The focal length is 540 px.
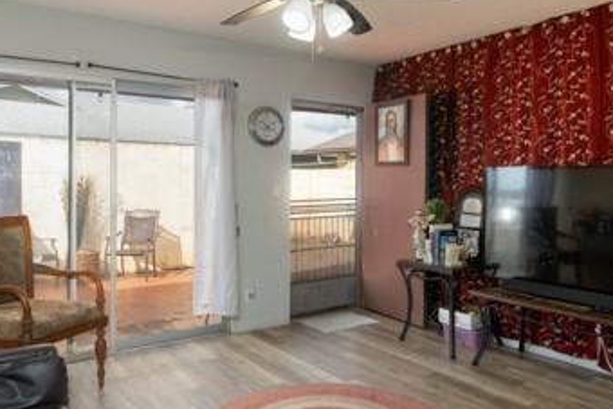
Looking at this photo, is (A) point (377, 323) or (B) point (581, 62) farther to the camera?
(A) point (377, 323)

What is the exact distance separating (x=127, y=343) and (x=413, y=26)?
3.30 m

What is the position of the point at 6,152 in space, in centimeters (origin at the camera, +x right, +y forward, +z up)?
(-206, 382, 36)

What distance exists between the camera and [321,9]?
8.23 ft

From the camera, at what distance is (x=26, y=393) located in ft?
7.14

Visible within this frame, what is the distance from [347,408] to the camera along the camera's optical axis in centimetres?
306

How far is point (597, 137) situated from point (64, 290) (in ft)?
13.2

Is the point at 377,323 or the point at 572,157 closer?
the point at 572,157

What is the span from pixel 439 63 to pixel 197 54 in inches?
83.0

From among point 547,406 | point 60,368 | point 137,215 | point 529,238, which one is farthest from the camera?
point 137,215

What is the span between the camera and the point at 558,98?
3768 millimetres

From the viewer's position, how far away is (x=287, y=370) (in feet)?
12.3

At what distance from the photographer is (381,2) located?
11.6 feet

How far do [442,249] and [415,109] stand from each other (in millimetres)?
1324

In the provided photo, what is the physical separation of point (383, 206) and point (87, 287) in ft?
8.73

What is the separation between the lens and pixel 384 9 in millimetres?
3683

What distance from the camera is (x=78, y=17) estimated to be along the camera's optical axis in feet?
12.9

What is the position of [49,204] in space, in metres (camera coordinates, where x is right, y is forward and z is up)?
(-1.84, 3.98, 0.00)

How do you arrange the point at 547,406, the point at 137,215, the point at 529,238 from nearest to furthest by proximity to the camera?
the point at 547,406 → the point at 529,238 → the point at 137,215

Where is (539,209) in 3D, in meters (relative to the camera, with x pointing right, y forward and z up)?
(1.60, 3.59, -0.04)

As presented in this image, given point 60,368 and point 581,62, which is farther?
point 581,62

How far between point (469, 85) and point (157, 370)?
3.31 meters

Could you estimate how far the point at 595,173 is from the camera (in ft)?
10.7
